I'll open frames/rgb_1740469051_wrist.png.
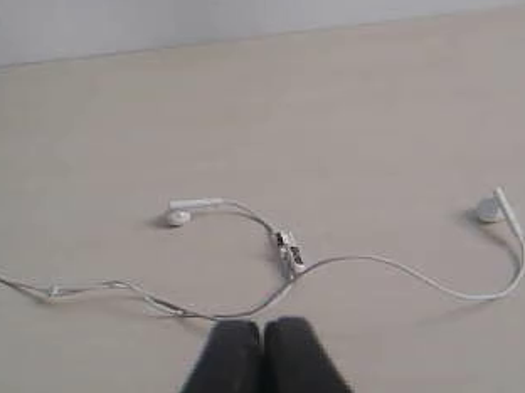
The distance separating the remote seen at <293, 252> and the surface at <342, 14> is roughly 33.2cm.
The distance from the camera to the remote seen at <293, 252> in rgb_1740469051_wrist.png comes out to 48.0cm.
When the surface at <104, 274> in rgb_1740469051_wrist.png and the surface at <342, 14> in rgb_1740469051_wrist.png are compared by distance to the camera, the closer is the surface at <104, 274> in rgb_1740469051_wrist.png.
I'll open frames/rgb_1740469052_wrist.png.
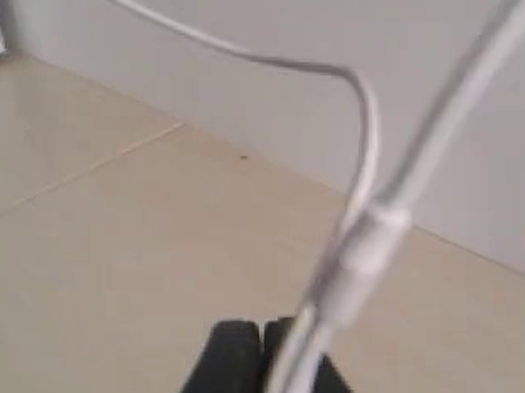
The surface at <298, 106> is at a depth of 80.3cm.
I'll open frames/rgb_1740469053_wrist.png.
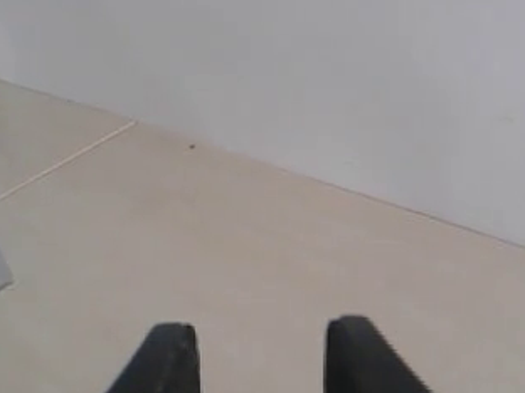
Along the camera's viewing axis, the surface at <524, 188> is 70.7cm out.
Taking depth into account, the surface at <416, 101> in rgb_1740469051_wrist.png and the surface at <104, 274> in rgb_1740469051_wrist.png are 26.2cm apart.
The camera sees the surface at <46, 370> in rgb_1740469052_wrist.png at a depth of 65.2cm.
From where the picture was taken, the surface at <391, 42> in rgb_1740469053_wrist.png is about 71.9cm away.
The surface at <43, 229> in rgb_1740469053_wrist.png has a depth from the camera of 88.8cm.
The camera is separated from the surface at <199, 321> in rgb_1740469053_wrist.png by 72.3cm.
